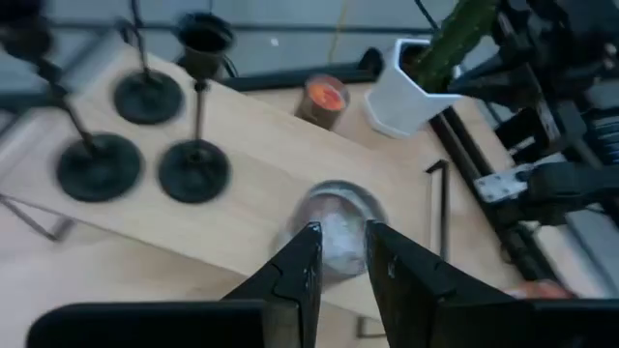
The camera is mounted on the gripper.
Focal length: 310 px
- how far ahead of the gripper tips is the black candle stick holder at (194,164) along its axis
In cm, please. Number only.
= 18.4
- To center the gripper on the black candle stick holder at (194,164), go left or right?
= left
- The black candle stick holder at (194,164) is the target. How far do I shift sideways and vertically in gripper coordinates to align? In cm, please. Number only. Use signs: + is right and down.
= [-12.1, 3.4]
